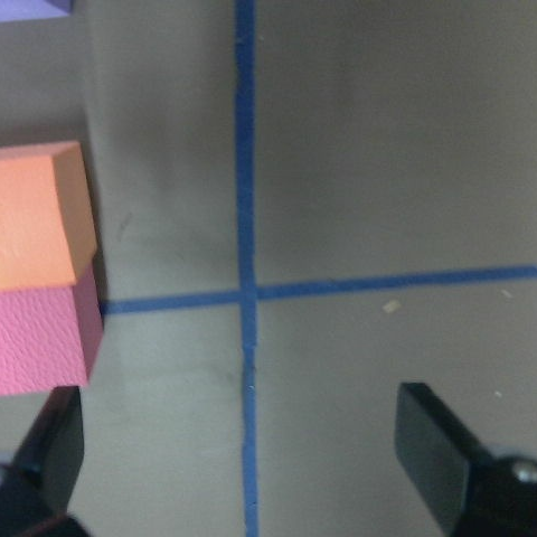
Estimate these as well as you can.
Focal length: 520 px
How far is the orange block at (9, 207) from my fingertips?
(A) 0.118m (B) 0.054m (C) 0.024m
A
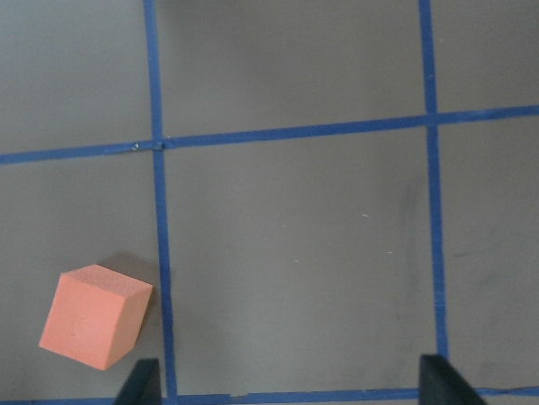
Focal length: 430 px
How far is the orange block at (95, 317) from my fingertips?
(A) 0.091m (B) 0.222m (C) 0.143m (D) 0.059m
B
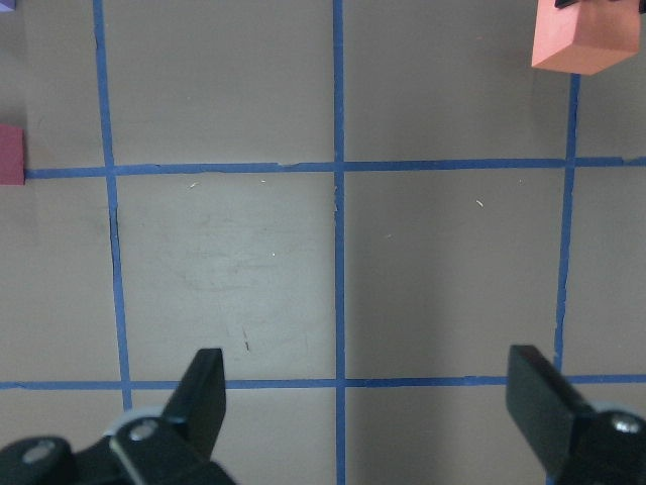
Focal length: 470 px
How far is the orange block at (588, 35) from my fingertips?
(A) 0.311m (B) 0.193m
A
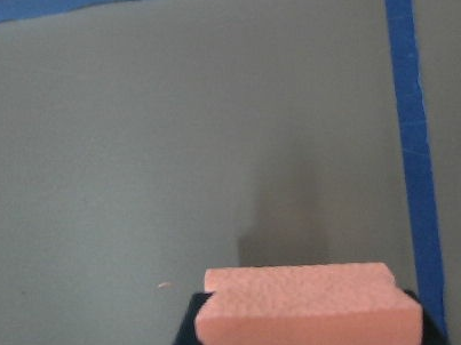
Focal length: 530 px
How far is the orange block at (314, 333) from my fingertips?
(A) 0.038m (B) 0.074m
A
